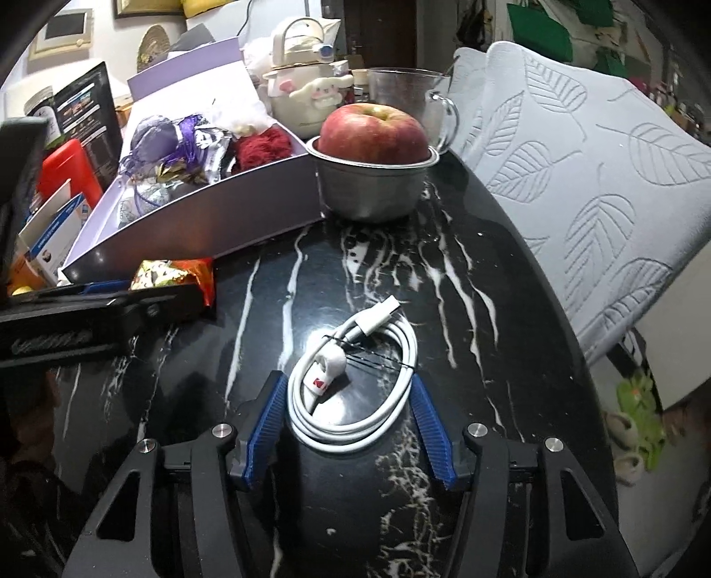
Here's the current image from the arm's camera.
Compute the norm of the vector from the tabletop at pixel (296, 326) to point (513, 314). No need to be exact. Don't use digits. Thirteen centimetres.
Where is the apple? The apple is sitting in the bowl, next to the open box.
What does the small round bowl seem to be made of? Shiny metal
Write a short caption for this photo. Gripper over a cluttered dining table
